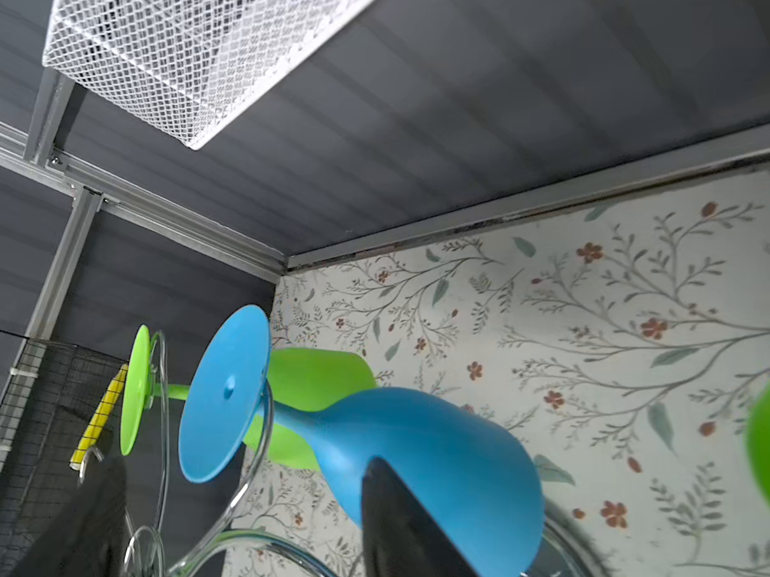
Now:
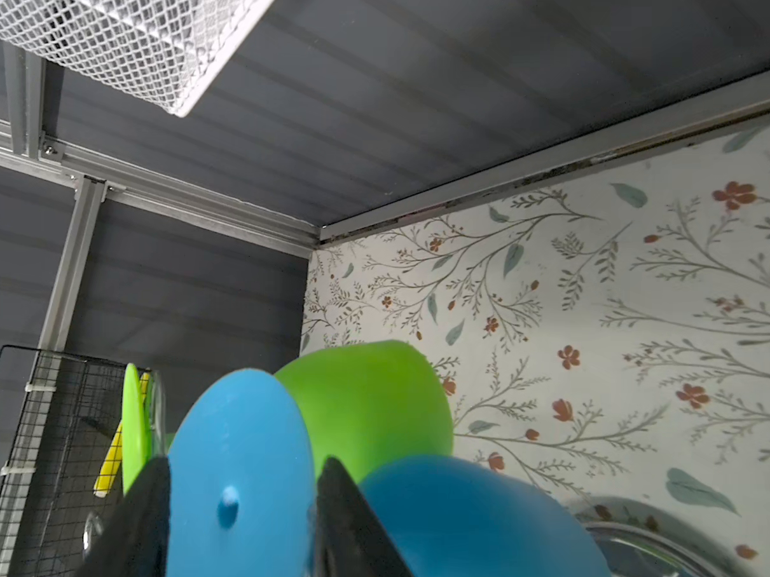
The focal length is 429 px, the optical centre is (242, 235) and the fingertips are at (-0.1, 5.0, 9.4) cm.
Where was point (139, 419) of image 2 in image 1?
[144, 364]
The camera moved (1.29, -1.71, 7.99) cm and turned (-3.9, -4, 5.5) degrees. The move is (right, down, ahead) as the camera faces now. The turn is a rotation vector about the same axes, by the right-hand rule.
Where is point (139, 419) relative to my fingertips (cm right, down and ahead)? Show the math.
Same point in image 1: (144, 364)
Lens distortion: small
Without the rotation = (144, 364) rotated by (3.9, 4, -5.5) degrees = (188, 338)
Parallax in y = 338 - 419 = -81 px
Pixels from centre = 338 - 235 = 103 px
Depth = (focal length · move down - pixels from centre · move ahead) / parallax = (429 · (-1.71) - 103 · 7.99) / (-81) = (-733.59 - 822.97) / (-81) = -1556.56 / (-81) = 19.2 cm
Right of the camera ≈ -4.6 cm
Down from the camera ≈ 7.7 cm
From the fingertips = (right, down, depth) - fingertips = (-4.6, 7.7, 19.2) - (-0.1, 5.0, 9.4) = (-4.5, 2.7, 9.8) cm
Between the fingers? no
